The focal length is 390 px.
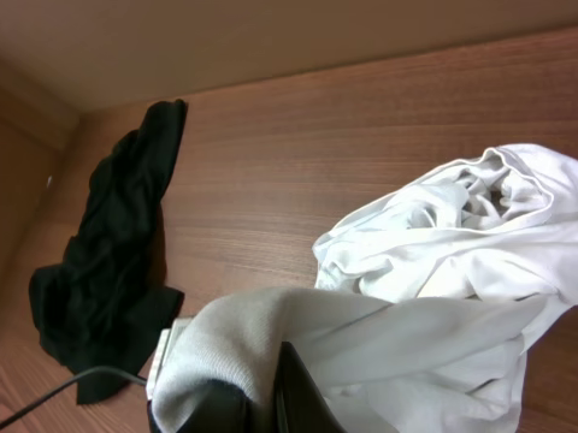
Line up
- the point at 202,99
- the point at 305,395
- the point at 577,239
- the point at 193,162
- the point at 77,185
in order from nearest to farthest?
the point at 305,395, the point at 577,239, the point at 193,162, the point at 202,99, the point at 77,185

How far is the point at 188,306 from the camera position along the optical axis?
48.6cm

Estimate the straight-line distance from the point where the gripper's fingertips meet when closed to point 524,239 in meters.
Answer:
0.219

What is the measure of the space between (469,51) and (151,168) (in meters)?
0.476

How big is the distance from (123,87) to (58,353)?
1.582 feet

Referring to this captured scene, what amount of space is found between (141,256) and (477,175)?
42.5 cm

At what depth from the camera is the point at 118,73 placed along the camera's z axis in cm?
67.6

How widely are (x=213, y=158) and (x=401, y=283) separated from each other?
0.369 m

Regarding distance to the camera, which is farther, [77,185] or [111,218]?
[77,185]

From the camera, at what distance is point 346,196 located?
42.6 centimetres

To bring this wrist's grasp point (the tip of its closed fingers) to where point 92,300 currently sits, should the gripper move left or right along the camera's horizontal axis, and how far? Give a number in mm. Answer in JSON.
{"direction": "left", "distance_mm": 260}

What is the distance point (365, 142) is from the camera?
17.35 inches

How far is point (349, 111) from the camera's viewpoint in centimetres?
47.0

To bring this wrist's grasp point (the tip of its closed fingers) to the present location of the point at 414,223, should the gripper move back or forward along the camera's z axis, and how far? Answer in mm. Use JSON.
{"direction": "forward", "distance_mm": 212}

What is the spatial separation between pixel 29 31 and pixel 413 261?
0.693 metres

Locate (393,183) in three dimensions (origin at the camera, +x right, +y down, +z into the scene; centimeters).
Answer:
(10.5, -3.4, 40.3)

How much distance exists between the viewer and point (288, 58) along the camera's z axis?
51.9 centimetres

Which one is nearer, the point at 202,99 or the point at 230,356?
the point at 230,356

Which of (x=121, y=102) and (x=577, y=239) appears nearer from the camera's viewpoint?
(x=577, y=239)

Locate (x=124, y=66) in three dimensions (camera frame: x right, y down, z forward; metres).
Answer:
(-0.280, -0.256, 0.647)

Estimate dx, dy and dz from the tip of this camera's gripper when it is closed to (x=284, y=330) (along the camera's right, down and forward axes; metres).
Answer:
(0.004, -0.005, 0.007)

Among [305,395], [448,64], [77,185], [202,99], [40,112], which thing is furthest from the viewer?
[40,112]

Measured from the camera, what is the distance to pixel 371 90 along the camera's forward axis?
1.523ft

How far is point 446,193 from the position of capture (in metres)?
0.299

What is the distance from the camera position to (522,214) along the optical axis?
27.0 centimetres

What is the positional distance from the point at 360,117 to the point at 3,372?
0.736 meters

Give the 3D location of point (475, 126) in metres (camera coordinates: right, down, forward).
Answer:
(0.177, -0.086, 0.380)
